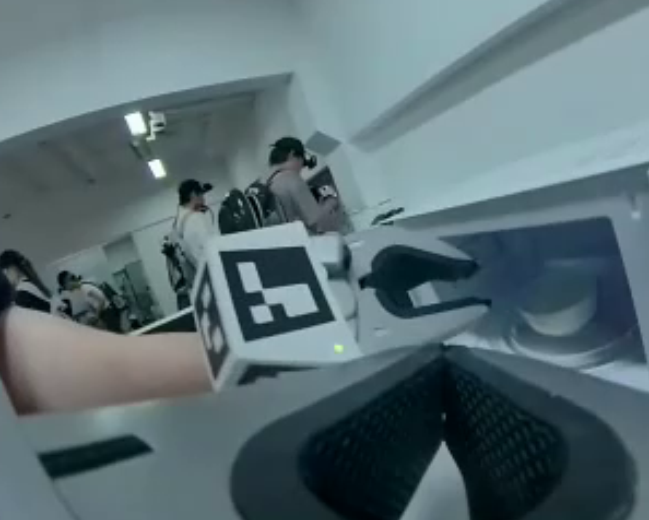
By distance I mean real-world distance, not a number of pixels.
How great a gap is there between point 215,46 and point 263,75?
1.350 ft

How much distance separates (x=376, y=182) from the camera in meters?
2.470

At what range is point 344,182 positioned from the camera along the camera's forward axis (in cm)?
260.3

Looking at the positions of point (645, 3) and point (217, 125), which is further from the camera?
point (217, 125)

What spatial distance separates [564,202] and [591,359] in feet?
0.673

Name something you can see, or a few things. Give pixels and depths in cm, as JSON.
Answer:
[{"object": "white dish", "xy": [562, 309], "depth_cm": 34.6}]

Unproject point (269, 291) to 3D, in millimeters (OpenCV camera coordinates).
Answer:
(-29, 17, 187)

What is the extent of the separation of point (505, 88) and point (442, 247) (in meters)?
1.396

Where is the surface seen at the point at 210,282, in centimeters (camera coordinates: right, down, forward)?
(-6.0, 1.3, 18.7)

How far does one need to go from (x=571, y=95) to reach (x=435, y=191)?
109.9 centimetres

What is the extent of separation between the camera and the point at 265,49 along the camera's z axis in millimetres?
2306

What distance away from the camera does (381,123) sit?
6.860 ft

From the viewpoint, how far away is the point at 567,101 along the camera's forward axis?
3.184 feet

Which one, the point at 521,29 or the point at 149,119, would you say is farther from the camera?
the point at 149,119

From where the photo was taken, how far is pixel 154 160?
5.421 meters

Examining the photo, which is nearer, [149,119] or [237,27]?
[237,27]

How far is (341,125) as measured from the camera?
7.989 feet

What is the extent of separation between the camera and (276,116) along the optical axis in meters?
3.677
